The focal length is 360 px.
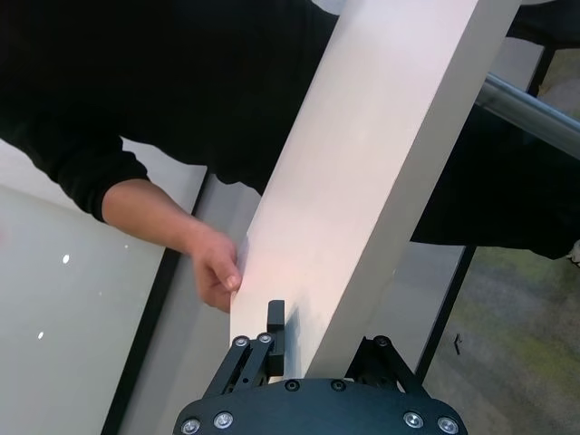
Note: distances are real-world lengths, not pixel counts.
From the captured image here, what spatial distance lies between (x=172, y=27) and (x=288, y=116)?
0.205 metres

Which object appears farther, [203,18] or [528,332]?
[528,332]

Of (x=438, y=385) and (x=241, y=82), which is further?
(x=438, y=385)

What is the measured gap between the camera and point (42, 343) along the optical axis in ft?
4.143

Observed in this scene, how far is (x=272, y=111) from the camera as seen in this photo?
559mm

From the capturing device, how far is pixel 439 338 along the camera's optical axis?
1485mm

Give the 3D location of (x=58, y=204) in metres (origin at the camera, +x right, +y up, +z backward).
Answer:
(-0.786, 0.043, -1.211)

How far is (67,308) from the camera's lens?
4.142ft

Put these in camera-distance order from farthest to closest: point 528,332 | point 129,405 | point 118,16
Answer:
point 129,405 > point 528,332 > point 118,16

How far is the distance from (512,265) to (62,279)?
1.585 m

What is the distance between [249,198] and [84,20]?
2.969 ft

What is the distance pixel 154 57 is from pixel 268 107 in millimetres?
177

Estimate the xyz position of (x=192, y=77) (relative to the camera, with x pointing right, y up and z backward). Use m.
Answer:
(-0.138, 0.203, -0.516)

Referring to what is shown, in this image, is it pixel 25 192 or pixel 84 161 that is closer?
pixel 84 161

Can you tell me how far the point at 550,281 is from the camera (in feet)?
3.497

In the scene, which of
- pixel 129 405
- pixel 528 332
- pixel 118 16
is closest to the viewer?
pixel 118 16

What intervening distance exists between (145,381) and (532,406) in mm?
1294

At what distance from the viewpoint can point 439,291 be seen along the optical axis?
1.508 meters

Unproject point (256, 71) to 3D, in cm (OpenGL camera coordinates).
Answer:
(-4.5, 21.9, -53.2)

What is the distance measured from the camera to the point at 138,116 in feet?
1.807

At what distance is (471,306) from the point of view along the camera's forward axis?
1358 millimetres

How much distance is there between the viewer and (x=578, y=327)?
0.940 m

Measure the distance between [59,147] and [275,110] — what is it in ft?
1.127
